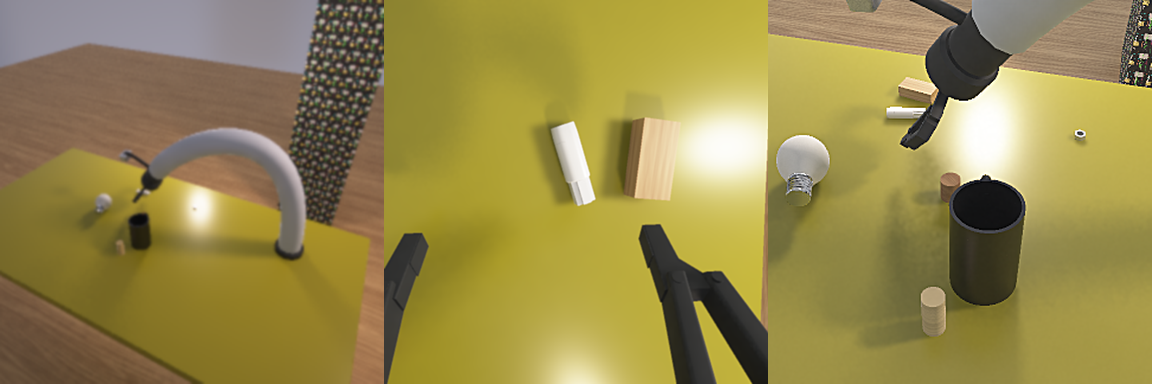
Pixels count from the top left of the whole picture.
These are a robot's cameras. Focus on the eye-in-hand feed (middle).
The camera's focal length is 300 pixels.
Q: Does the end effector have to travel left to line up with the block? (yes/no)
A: No.
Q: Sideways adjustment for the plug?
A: 2.3 cm right.
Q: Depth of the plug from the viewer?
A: Approx. 17.3 cm.
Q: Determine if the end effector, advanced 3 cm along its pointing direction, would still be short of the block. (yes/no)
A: Yes.
